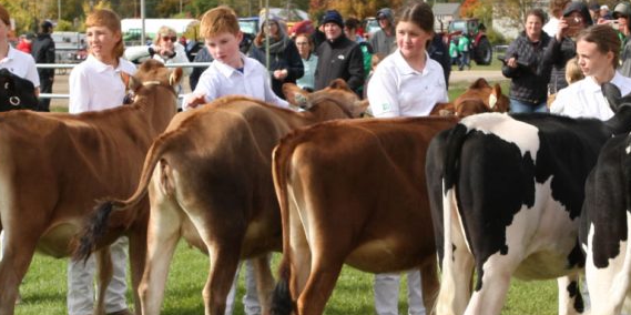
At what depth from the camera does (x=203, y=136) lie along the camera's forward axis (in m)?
7.05

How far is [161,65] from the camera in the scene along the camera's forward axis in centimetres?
858

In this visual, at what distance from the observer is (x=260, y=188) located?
7.18 metres

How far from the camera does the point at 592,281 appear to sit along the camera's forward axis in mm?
5416

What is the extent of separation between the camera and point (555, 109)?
7126mm

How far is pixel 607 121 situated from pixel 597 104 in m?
0.55

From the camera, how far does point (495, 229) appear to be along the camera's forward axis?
5782 millimetres

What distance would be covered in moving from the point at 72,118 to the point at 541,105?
6.85 meters

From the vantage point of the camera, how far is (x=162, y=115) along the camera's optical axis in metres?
8.26

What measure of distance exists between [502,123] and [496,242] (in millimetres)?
611

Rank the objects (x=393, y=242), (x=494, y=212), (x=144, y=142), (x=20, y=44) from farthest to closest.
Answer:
(x=20, y=44) → (x=144, y=142) → (x=393, y=242) → (x=494, y=212)

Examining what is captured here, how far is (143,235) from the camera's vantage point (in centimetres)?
785

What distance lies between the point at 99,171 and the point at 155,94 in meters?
0.91

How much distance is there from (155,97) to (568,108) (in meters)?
2.78

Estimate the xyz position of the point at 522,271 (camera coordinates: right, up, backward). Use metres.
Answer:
(1.05, -0.58, -6.25)

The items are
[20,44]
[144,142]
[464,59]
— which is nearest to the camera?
[144,142]

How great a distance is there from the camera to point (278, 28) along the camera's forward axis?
17.5m

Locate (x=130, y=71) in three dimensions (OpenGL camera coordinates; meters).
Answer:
(-1.34, 0.62, -9.03)

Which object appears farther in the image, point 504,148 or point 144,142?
point 144,142

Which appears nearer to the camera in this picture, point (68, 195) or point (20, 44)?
point (68, 195)

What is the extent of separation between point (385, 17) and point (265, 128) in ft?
28.7

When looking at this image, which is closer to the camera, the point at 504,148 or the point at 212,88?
the point at 504,148

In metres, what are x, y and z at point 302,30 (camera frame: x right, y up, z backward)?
(-0.17, 1.67, -16.34)
